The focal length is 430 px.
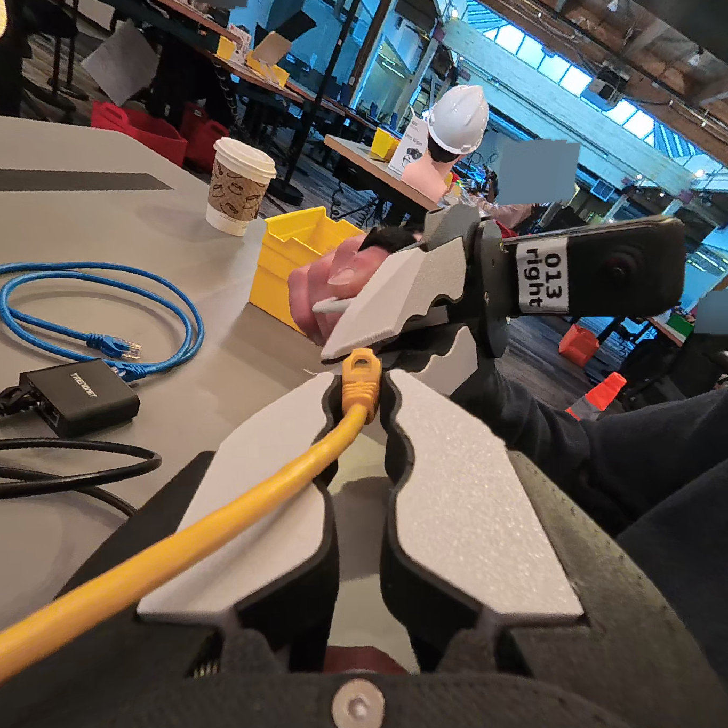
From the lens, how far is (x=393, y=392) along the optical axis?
0.11 metres

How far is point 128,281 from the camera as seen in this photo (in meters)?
0.46

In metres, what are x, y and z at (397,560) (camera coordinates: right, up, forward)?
(0.005, -0.033, 0.067)

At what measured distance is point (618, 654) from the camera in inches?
2.11

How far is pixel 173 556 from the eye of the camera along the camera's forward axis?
0.06m

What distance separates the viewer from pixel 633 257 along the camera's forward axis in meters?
0.21

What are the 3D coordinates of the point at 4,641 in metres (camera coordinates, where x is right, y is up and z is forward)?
(-0.044, -0.034, 0.048)

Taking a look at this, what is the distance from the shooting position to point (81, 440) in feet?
0.84

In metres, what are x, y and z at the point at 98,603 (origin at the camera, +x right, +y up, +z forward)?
(-0.035, -0.032, 0.052)

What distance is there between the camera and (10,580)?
0.645 feet

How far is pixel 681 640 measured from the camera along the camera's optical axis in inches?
2.19

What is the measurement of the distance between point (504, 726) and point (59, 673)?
56mm

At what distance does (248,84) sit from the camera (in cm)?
335.1
